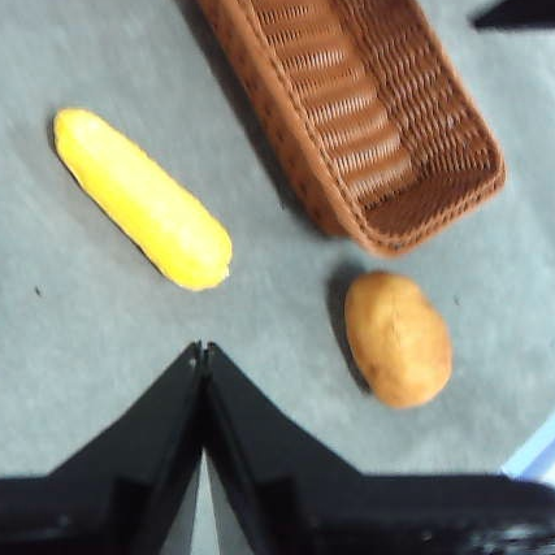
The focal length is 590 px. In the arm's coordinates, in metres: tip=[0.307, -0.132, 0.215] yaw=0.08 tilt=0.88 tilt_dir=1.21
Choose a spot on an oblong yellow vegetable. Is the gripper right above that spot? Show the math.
Oblong yellow vegetable: at (156, 211)
Going straight down, the gripper lands at: (19, 442)
Gap right in the image ≈ 0.053 m
Gap up in the image ≈ 0.123 m
Image right, in the arm's axes = (cos(yaw), sin(yaw)) = (cos(0.08), sin(0.08)) = (0.997, 0.080)
Image up, in the arm's axes = (-sin(yaw), cos(yaw)) = (-0.080, 0.997)
Move = gap right × image right + gap up × image up = 0.053 × (0.997, 0.080) + 0.123 × (-0.080, 0.997) = (0.043, 0.127) m
Goal = tip + move = (0.307, -0.132) + (0.043, 0.127) = (0.350, -0.005) m
Distance to move = √(0.043² + 0.127²) = 0.134 m
Lined up (within 0.02 m)? 0.134 ≥ 0.02, so no
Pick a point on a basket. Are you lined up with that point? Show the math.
Basket: at (387, 151)
Going straight down, the gripper lands at: (19, 442)
Gap right in the image ≈ 0.279 m
Gap up in the image ≈ 0.249 m
Image right, in the arm's axes = (cos(yaw), sin(yaw)) = (cos(0.08), sin(0.08)) = (0.997, 0.080)
Image up, in the arm's axes = (-sin(yaw), cos(yaw)) = (-0.080, 0.997)
Move = gap right × image right + gap up × image up = 0.279 × (0.997, 0.080) + 0.249 × (-0.080, 0.997) = (0.258, 0.271) m
Goal = tip + move = (0.307, -0.132) + (0.258, 0.271) = (0.565, 0.139) m
Distance to move = √(0.258² + 0.271²) = 0.374 m
Lined up (within 0.02 m)? 0.374 ≥ 0.02, so no
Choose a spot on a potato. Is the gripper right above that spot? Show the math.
Potato: at (398, 334)
Going straight down, the gripper lands at: (19, 442)
Gap right in the image ≈ 0.220 m
Gap up in the image ≈ 0.071 m
Image right, in the arm's axes = (cos(yaw), sin(yaw)) = (cos(0.08), sin(0.08)) = (0.997, 0.080)
Image up, in the arm's axes = (-sin(yaw), cos(yaw)) = (-0.080, 0.997)
Move = gap right × image right + gap up × image up = 0.220 × (0.997, 0.080) + 0.071 × (-0.080, 0.997) = (0.214, 0.088) m
Goal = tip + move = (0.307, -0.132) + (0.214, 0.088) = (0.521, -0.044) m
Distance to move = √(0.214² + 0.088²) = 0.231 m
Lined up (within 0.02 m)? 0.231 ≥ 0.02, so no
